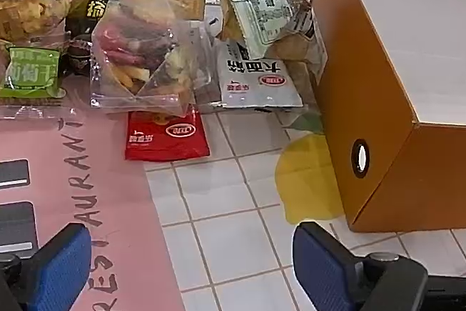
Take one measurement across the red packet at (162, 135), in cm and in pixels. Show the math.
Actual size: about 5.9 cm
Endpoints: (126, 139), (205, 131)
Apparent size = sqrt((205 - 126)^2 + (139 - 131)^2) = 79 px
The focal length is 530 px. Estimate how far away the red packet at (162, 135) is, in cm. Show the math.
Distance = focal length * actual size / apparent size = 530 * 5.9 / 79 = 39.6 cm
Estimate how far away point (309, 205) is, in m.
0.375
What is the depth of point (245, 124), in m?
0.423
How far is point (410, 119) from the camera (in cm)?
28.7
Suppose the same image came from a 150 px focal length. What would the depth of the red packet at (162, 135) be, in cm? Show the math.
Distance = focal length * actual size / apparent size = 150 * 5.9 / 79 = 11.2 cm
